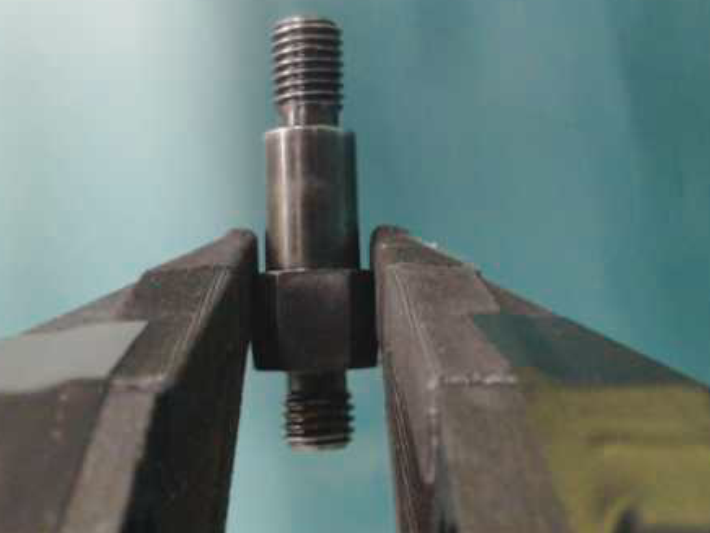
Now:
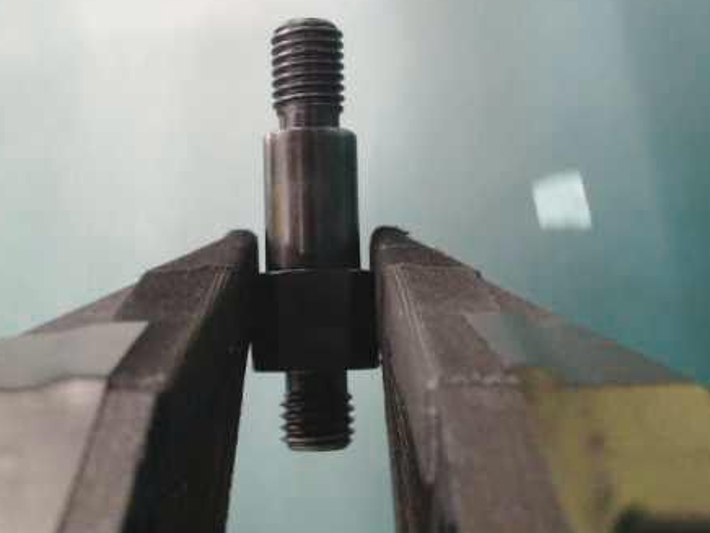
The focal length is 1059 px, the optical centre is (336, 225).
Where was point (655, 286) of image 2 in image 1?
[486, 47]
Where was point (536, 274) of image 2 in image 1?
[373, 41]
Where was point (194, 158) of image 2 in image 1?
out of view
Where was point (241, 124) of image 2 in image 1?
out of view
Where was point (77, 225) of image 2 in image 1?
out of view
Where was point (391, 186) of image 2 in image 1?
out of view
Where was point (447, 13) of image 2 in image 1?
out of view
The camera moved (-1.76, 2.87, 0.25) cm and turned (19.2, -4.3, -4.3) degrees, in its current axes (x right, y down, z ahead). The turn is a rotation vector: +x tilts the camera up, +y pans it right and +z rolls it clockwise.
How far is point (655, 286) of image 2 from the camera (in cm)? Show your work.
Same point in image 1: (486, 47)
Lens distortion: small
Without the rotation = (486, 47) rotated by (-19.2, 4.3, 4.3) degrees = (569, 420)
Parallax in y = 420 - 286 = 134 px
Pixels from centre = 420 - 225 = 195 px
Depth = (focal length * move down - pixels from centre * move ahead) / parallax = (1059 * 2.87 - 195 * 0.25) / 134 = (3039.33 - 48.75) / 134 = 2990.58 / 134 = 22.3 cm
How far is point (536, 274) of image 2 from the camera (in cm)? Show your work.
Same point in image 1: (373, 41)
Lens distortion: small
Without the rotation = (373, 41) rotated by (-19.2, 4.3, 4.3) degrees = (454, 405)
Parallax in y = 405 - 274 = 131 px
Pixels from centre = 405 - 225 = 180 px
Depth = (focal length * move down - pixels from centre * move ahead) / parallax = (1059 * 2.87 - 180 * 0.25) / 131 = (3039.33 - 45) / 131 = 2994.33 / 131 = 22.9 cm
